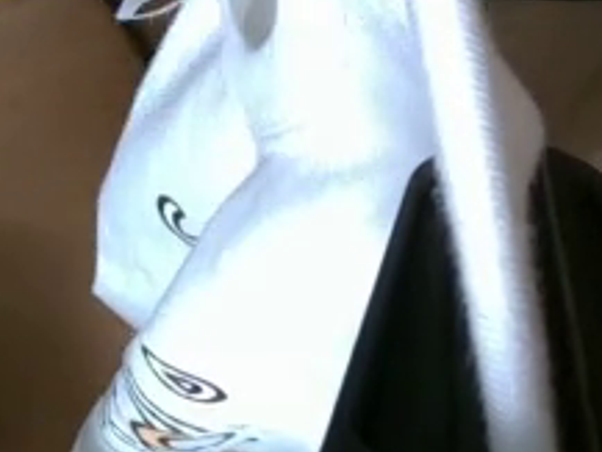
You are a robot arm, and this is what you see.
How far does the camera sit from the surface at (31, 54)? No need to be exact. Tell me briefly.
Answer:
About 1.3 meters from the camera.
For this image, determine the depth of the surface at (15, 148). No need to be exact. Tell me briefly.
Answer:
1.3 meters or so.
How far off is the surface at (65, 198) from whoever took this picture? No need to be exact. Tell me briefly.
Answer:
1.3 meters.
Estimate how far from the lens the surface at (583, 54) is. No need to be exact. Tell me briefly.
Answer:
I'd say 1.1 meters.
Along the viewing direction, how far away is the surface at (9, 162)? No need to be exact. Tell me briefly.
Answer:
Approximately 1.3 meters.
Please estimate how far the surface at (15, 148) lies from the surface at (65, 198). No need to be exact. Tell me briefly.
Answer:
Around 0.1 meters, point to point.
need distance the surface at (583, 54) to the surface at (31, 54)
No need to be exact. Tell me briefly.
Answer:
Best guess: 0.8 meters.
